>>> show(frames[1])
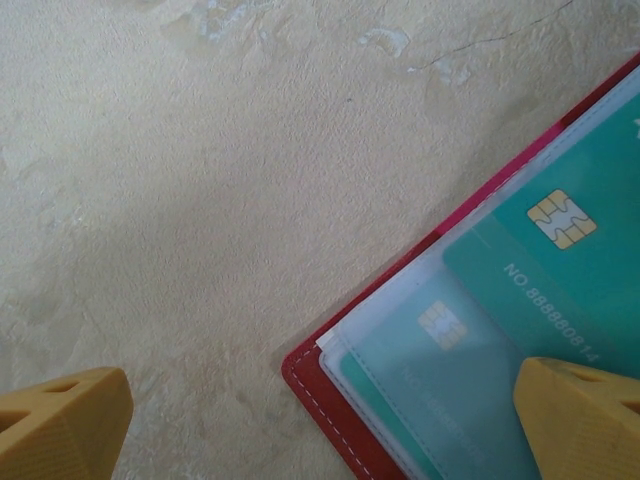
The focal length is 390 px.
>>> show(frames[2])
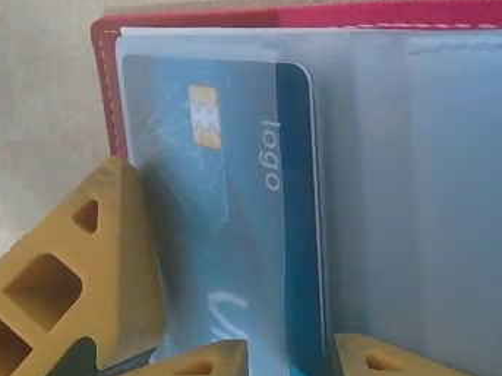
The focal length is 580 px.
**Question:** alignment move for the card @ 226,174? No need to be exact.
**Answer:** 0 inches to the left, then 1 inch up

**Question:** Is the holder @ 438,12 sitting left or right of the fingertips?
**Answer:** right

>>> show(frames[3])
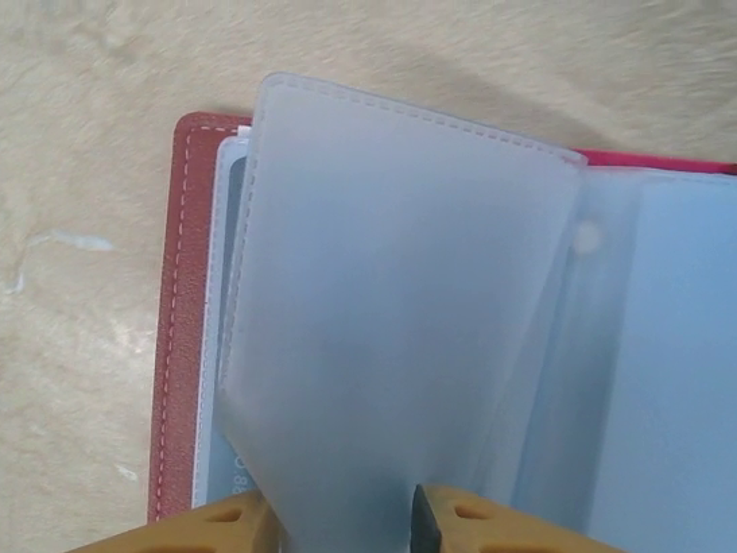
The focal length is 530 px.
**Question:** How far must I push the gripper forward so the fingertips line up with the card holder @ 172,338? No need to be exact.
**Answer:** ~1 inch

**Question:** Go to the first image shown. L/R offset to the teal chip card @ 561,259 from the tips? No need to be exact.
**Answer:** 2 inches to the right

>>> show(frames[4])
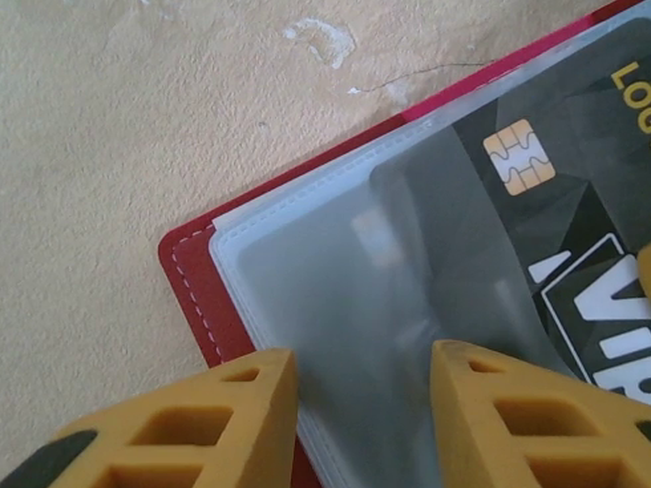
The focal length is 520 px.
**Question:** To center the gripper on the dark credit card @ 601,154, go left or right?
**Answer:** right

